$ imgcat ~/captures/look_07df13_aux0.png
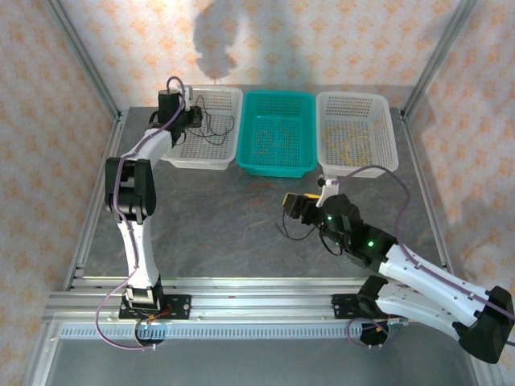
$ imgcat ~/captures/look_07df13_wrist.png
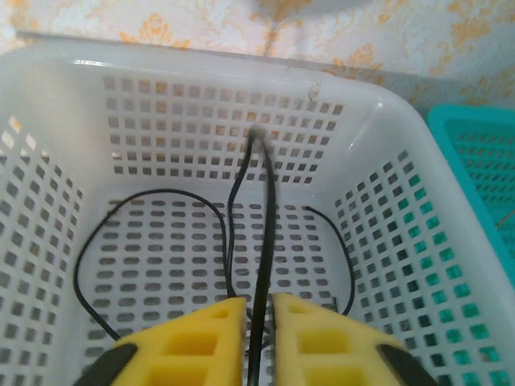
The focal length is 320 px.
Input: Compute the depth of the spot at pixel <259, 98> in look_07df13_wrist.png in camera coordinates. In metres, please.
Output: Around 0.214 meters
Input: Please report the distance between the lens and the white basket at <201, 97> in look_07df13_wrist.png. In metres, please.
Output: Around 0.208 meters
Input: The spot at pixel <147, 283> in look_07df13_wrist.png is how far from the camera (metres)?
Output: Around 0.215 meters
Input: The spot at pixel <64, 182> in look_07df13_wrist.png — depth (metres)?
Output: Around 0.204 meters
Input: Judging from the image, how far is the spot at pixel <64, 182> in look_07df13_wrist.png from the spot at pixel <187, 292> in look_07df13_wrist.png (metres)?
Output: Around 0.109 meters
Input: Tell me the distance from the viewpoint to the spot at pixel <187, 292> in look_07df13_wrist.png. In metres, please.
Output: Around 0.219 meters
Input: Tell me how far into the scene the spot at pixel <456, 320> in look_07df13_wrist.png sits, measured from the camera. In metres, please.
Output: Around 0.171 meters
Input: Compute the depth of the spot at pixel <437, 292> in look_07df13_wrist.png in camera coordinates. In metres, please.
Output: Around 0.184 meters
